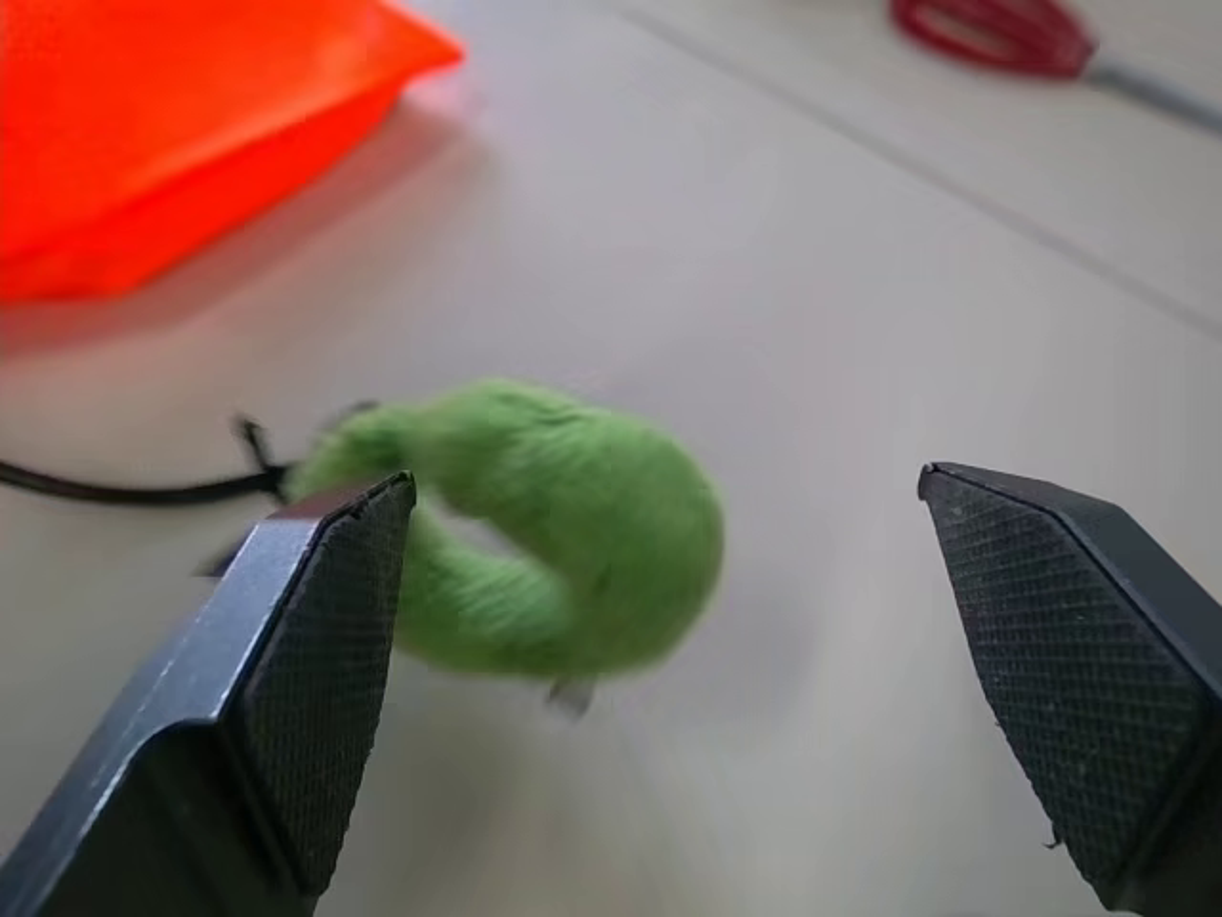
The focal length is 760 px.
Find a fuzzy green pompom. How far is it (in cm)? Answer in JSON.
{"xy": [608, 511], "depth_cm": 10.3}
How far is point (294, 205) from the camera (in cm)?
23.8
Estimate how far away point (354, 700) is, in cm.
7.8
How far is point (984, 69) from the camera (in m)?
0.361
